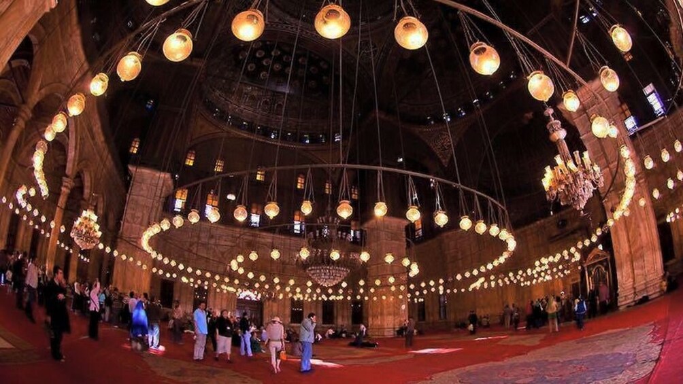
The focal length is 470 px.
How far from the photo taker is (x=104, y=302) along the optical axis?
1207cm

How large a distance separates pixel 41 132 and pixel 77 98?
8.31 m

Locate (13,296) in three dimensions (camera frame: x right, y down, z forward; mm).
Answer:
(-7156, 2289, 10266)

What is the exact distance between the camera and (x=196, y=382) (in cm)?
676

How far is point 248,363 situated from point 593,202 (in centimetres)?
1266

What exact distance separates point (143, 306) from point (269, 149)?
15.5 metres

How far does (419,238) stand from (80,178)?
50.0 ft

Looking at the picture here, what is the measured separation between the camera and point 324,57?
836 inches

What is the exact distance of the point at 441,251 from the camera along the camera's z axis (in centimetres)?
2227

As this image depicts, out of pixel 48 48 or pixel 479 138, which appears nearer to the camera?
pixel 48 48

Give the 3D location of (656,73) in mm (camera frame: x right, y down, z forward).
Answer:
(9150, -3462, 13664)

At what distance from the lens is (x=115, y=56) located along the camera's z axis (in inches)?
253

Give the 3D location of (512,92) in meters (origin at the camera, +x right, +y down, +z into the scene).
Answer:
(6.62, -3.84, 18.19)

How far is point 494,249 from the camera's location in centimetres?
1961

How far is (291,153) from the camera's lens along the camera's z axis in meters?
23.8

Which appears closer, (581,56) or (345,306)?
(581,56)

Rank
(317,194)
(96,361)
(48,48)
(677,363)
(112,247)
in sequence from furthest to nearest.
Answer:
(317,194), (112,247), (48,48), (96,361), (677,363)

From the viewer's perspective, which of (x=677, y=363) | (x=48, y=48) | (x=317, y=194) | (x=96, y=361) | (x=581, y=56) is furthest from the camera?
(x=317, y=194)

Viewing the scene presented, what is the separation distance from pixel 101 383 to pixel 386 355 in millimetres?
7654

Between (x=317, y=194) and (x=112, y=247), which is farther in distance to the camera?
(x=317, y=194)

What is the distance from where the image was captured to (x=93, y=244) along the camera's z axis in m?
12.8

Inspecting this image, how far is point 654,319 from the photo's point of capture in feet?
29.5

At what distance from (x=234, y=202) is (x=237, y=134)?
327 cm
